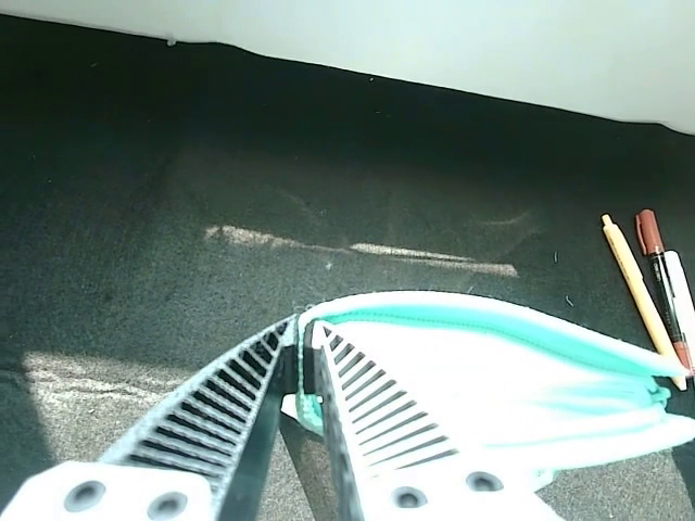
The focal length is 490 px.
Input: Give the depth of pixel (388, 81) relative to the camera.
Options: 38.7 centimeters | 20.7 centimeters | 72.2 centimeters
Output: 38.7 centimeters
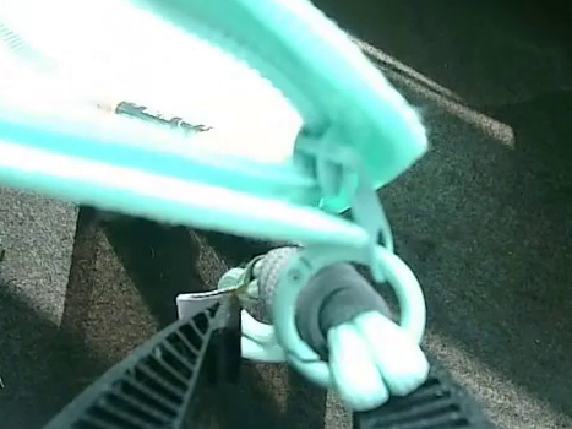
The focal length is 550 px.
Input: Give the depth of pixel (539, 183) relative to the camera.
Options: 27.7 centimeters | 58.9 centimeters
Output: 27.7 centimeters
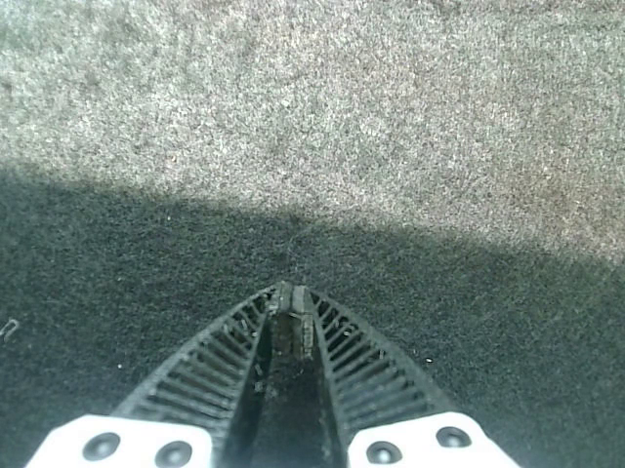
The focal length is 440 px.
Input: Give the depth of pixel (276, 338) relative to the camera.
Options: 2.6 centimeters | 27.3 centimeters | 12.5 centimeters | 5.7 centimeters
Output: 12.5 centimeters
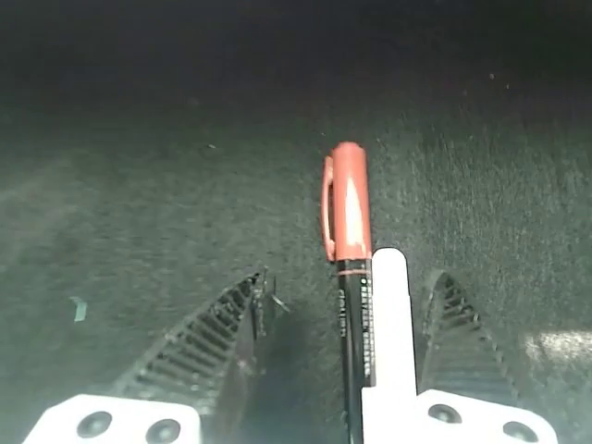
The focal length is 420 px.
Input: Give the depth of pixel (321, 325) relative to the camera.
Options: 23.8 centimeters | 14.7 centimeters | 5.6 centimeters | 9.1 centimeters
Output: 14.7 centimeters
